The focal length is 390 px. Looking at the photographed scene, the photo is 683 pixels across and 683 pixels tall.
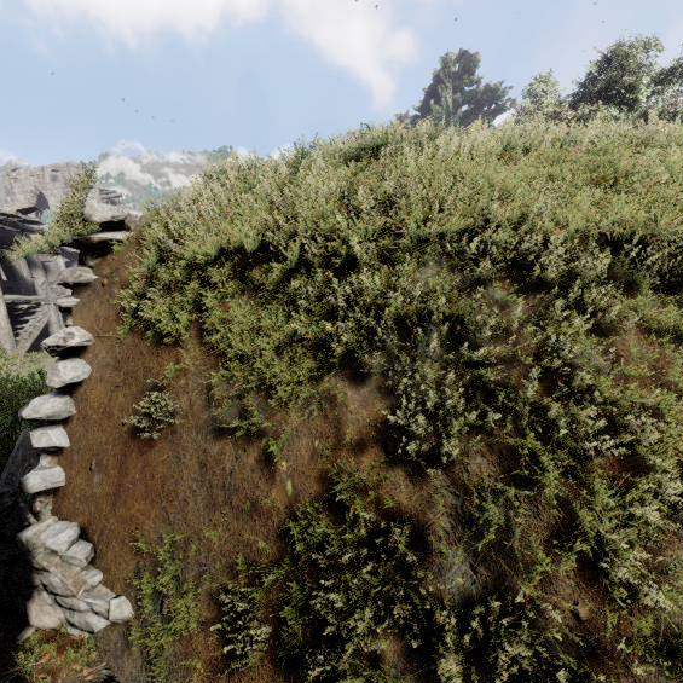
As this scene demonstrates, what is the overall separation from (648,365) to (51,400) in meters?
3.81

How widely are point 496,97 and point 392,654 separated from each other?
38941 mm

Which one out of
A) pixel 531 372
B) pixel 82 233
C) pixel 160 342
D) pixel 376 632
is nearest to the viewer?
pixel 376 632

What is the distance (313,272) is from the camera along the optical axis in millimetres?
2523

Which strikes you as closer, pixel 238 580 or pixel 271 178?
pixel 238 580

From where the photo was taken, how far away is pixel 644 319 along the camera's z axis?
1.96 m

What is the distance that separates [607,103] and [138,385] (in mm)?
15170

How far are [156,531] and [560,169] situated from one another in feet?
11.0

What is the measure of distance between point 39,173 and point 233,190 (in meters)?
31.0

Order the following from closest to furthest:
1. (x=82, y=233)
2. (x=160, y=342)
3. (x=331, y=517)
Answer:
(x=331, y=517) → (x=160, y=342) → (x=82, y=233)

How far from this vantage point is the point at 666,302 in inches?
77.7

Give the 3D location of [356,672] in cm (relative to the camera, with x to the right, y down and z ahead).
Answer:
(6, 141, 159)

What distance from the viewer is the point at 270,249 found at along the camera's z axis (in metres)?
2.66

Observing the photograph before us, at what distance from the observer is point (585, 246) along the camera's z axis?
221 cm

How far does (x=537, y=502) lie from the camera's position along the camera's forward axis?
1728 millimetres

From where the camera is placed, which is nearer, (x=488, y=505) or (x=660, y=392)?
(x=488, y=505)

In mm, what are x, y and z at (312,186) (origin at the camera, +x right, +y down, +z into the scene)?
(-203, -1053, 2690)

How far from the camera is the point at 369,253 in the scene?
244cm

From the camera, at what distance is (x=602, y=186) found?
2240mm

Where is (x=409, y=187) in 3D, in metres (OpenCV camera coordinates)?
(0.40, -0.91, 2.36)

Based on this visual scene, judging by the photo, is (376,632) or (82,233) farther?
(82,233)

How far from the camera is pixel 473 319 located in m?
2.08

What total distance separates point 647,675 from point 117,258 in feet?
12.5
